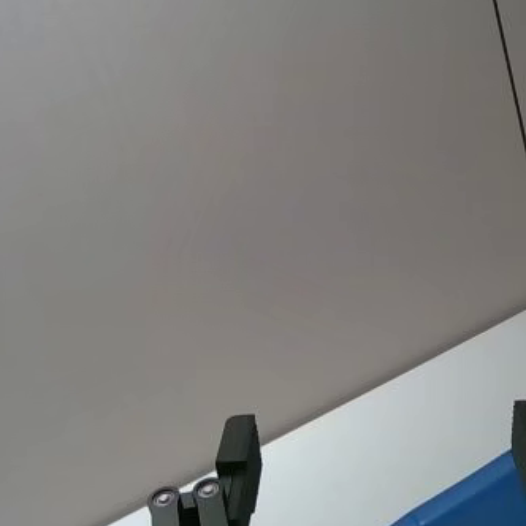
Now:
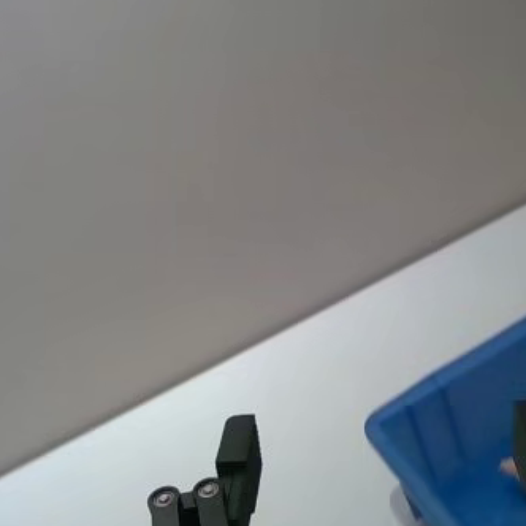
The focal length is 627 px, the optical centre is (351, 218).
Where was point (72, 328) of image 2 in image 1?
[39, 439]
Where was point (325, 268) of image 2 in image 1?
[308, 377]
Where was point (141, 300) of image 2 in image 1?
[115, 409]
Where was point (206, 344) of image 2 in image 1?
[181, 457]
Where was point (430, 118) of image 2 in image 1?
[418, 226]
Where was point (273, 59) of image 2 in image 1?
[262, 167]
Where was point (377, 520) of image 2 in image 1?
out of view
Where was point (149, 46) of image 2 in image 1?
[138, 154]
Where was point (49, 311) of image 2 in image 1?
[17, 421]
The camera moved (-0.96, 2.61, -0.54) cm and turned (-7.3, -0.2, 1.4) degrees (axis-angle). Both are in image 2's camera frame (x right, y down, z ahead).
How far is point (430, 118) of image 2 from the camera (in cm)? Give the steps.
Match in image 1: (418, 226)
Lens distortion: small
Corrected for the turn = (418, 226) rotated by (7.3, 0.2, -1.4) degrees = (420, 144)
Shift in y = 144 - 118 = 26 px
Pixels from centre = 144 - 218 = -74 px
Depth = (focal length × move down - pixels from centre × move ahead) / shift = (627 × 2.61 - (-74) × (-0.54)) / 26 = (1636.47 - 39.96) / 26 = 1596.51 / 26 = 61.4 cm
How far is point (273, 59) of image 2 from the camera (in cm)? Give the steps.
Match in image 1: (262, 167)
Lens distortion: small
Corrected for the turn = (262, 167) rotated by (7.3, 0.2, -1.4) degrees = (260, 88)
Shift in y = 88 - 59 = 29 px
Pixels from centre = 88 - 218 = -130 px
Depth = (focal length × move down - pixels from centre × move ahead) / shift = (627 × 2.61 - (-130) × (-0.54)) / 29 = (1636.47 - 70.2) / 29 = 1566.27 / 29 = 54.0 cm
